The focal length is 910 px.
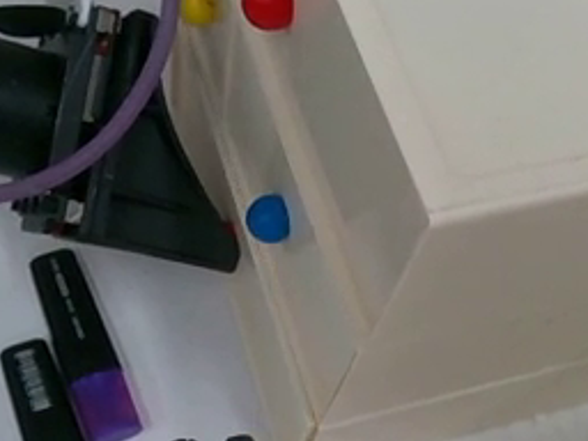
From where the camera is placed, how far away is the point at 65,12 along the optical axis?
1.262 ft

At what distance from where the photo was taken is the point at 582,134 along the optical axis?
0.24m

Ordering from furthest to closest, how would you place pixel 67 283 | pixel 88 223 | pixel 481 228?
pixel 67 283, pixel 88 223, pixel 481 228

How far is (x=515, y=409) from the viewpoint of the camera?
426 millimetres

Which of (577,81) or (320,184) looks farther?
(320,184)

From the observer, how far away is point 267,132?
35.2cm

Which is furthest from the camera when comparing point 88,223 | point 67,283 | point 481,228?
point 67,283

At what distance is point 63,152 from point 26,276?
11.7 cm

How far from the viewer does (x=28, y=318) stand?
0.45 metres

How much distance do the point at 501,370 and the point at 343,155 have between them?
130mm

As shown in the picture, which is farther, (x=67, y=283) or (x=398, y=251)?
(x=67, y=283)

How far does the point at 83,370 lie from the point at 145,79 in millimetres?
146

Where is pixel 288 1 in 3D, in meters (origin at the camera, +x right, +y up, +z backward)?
(-0.002, 0.068, -0.299)

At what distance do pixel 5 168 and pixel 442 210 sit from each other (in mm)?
224

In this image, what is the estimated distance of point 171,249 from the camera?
1.347 ft

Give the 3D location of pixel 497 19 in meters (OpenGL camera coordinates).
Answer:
(0.055, 0.054, -0.258)

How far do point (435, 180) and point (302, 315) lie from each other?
5.56 inches

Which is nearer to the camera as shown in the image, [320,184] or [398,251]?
[398,251]

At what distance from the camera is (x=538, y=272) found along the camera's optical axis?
269 millimetres

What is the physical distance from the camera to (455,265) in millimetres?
247

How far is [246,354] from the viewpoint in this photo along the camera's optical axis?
0.46 meters

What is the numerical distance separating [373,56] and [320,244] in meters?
0.08

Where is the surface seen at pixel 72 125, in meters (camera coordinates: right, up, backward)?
(-0.089, 0.037, -0.366)
